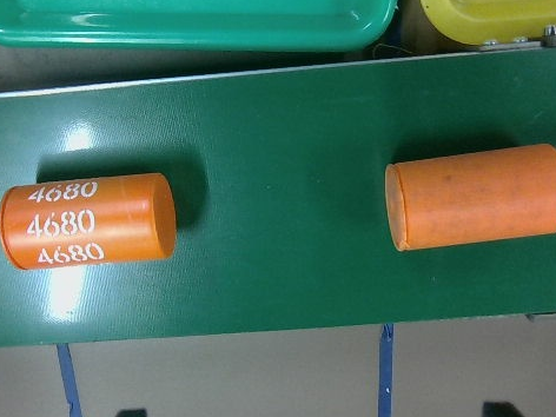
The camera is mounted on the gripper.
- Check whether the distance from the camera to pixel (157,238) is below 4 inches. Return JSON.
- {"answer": false}
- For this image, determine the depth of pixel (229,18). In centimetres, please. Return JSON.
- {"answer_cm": 33.1}
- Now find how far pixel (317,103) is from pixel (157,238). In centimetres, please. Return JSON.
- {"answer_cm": 10.8}
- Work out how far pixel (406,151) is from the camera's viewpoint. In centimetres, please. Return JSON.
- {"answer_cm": 29.4}
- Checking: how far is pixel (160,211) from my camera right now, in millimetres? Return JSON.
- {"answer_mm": 273}
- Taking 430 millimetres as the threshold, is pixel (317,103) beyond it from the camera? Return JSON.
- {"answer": false}
